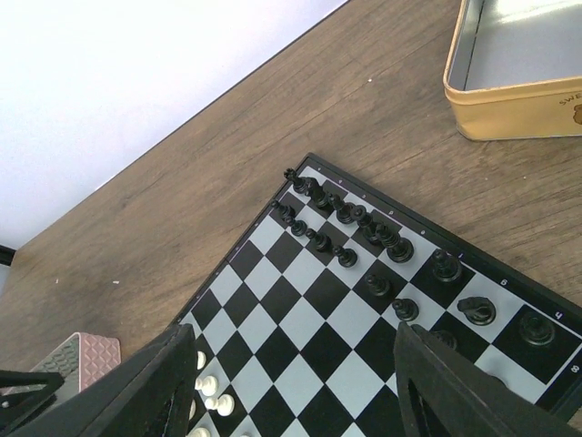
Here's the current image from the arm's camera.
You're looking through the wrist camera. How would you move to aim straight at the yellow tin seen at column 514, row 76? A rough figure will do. right by 0.19 m, then up by 0.05 m
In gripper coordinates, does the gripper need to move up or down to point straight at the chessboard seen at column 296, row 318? down
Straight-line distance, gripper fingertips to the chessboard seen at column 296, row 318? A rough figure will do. roughly 0.20 m
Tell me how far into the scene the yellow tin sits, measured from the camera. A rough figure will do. roughly 0.30 m
